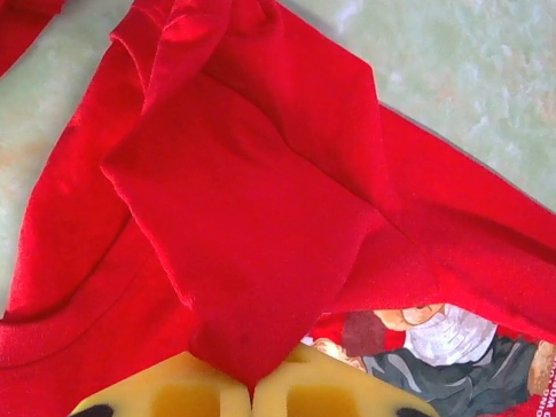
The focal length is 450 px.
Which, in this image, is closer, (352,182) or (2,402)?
(2,402)

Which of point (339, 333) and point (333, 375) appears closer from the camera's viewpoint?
point (333, 375)

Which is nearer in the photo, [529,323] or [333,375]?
[333,375]

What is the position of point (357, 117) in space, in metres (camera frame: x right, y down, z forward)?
(0.043, -0.050, 0.250)

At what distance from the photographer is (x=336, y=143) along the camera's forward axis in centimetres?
24.8

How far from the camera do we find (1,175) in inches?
7.79

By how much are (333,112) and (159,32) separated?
0.327 ft

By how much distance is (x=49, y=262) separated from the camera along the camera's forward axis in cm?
20.0

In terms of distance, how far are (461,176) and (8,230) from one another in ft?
0.975

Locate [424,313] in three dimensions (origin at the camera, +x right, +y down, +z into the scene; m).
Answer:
(0.108, 0.077, 0.343)

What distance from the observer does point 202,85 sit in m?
0.220

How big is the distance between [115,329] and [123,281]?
24mm

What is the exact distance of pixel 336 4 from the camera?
0.284 meters

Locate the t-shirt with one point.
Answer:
(247, 214)

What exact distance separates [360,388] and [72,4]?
0.712ft

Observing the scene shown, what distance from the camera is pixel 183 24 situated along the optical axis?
7.49 inches

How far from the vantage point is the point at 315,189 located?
0.774ft

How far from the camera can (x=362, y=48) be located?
298 mm
